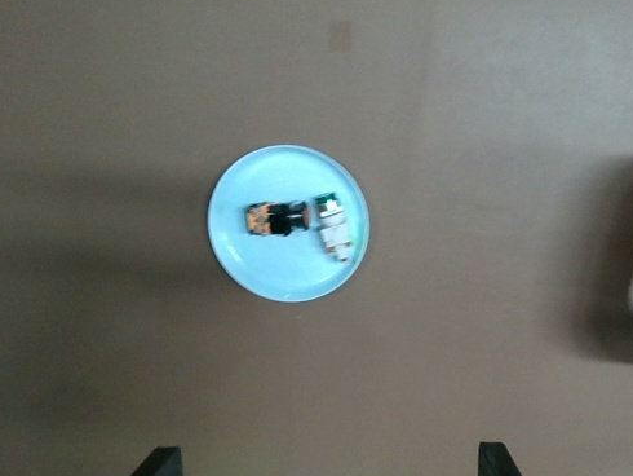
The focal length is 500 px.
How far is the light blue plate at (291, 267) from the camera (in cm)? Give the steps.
True span ≈ 18.7 cm
Opposite edges: (208, 223), (368, 223)
Apparent span = 368 − 208 = 160 px
Distance from the camera = focal length × true span / apparent span = 500 × 18.7 / 160 = 58.4 cm
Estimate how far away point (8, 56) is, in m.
0.549
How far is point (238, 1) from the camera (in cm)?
52.9
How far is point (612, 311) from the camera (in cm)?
61.8
